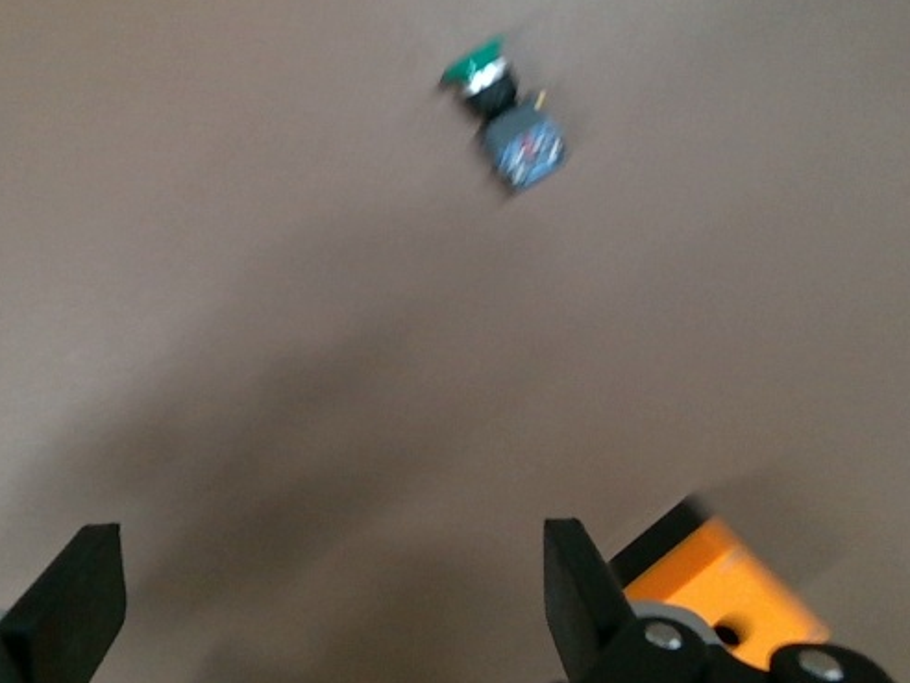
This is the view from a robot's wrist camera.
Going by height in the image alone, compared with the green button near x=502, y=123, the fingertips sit lower.
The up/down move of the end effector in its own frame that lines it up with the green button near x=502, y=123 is 114 millimeters up.
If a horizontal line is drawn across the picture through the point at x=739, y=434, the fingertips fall below it.
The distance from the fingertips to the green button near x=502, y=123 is 277 millimeters.
